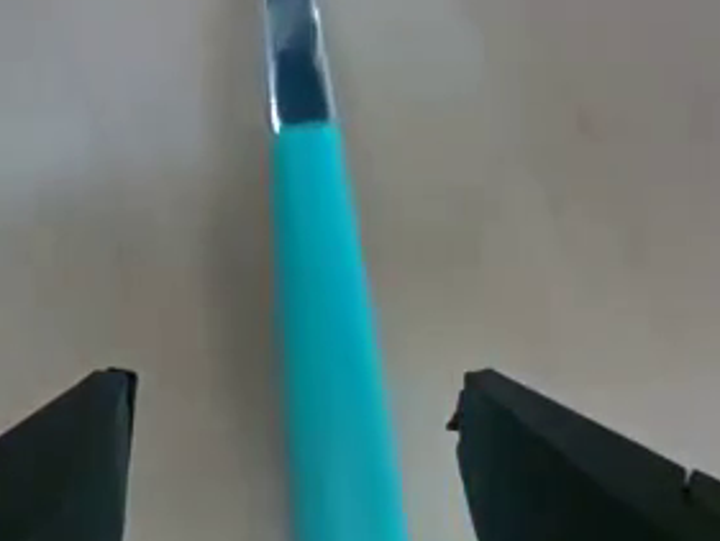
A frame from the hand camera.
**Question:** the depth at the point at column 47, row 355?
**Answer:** Approximately 13.6 cm.

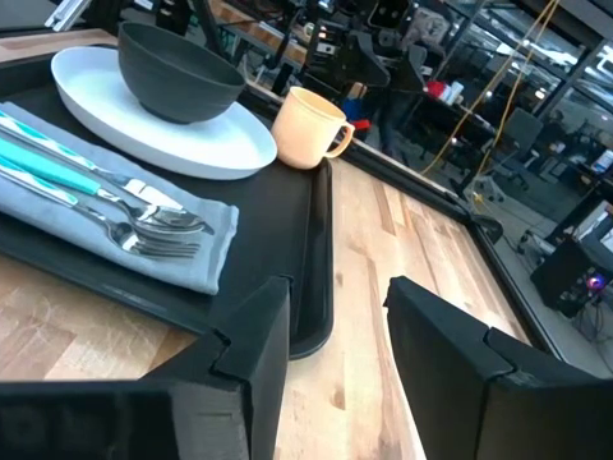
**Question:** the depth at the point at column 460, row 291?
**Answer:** Approximately 53.0 cm.

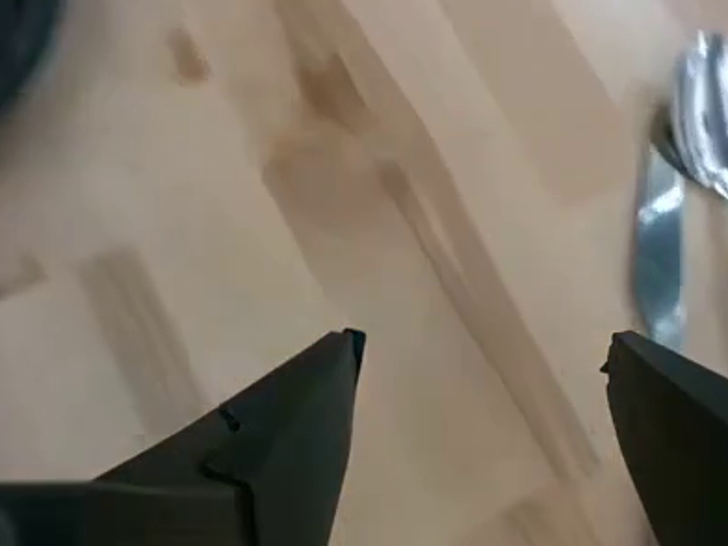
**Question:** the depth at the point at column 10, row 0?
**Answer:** Approximately 21.0 cm.

